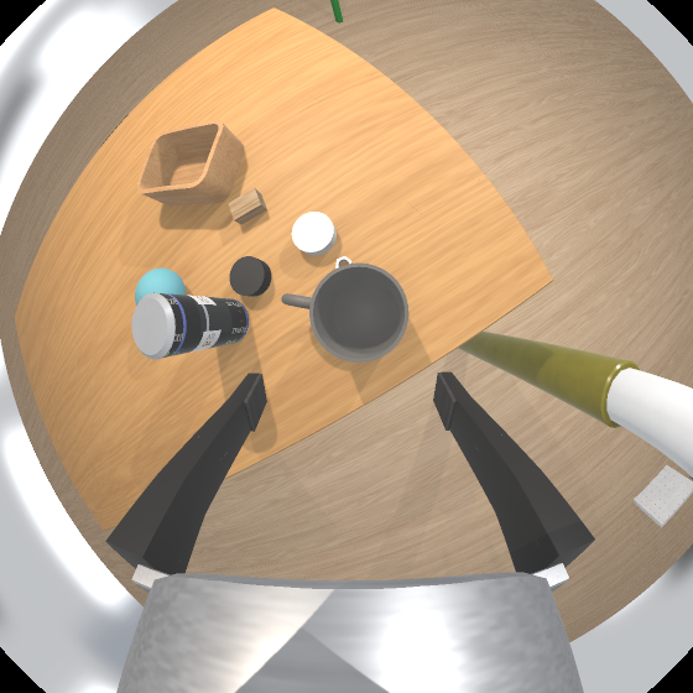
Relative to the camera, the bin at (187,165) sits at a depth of 30.3 cm.
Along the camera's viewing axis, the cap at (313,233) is 27.6 cm out.
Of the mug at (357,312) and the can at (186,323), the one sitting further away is the mug.
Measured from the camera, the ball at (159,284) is 26.6 cm away.
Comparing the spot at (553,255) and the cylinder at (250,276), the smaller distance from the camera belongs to the cylinder at (250,276).
